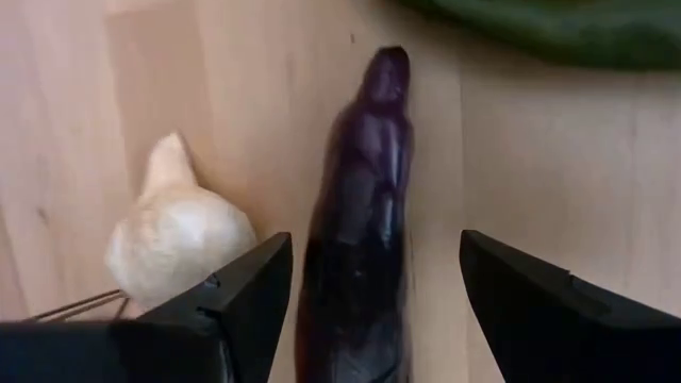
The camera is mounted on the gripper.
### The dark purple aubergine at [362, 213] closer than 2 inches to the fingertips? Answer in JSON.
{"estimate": true}

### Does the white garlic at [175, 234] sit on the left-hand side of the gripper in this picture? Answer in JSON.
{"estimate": true}

